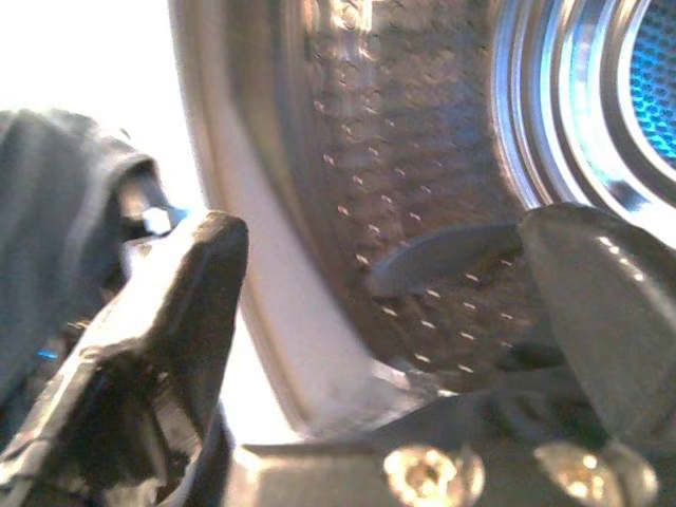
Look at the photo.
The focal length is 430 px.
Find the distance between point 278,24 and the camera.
39 centimetres.
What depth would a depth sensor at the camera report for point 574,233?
8 centimetres.
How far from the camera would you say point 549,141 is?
56 centimetres.
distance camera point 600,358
8 centimetres.
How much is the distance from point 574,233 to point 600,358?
2 centimetres.
